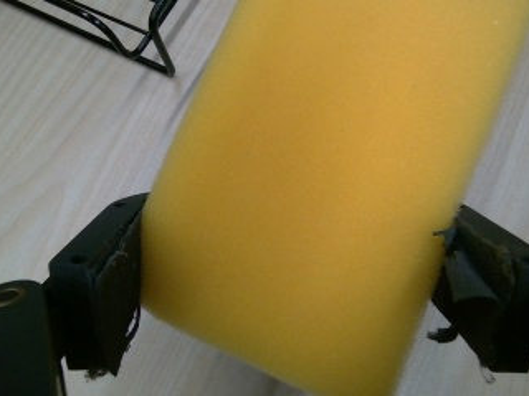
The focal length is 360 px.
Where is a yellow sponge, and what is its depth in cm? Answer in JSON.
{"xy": [321, 159], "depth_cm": 7.7}
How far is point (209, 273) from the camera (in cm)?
8.1
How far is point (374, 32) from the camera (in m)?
0.077
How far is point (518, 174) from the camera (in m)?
0.173
